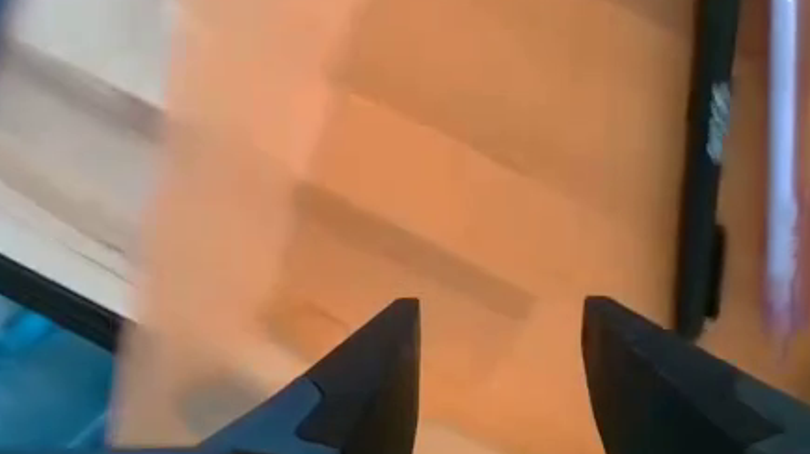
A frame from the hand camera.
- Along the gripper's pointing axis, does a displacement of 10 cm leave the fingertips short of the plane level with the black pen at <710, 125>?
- No
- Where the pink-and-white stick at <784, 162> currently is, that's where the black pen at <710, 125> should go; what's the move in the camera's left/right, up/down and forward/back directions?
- 2.1 cm right, 0.9 cm down, 0.3 cm forward
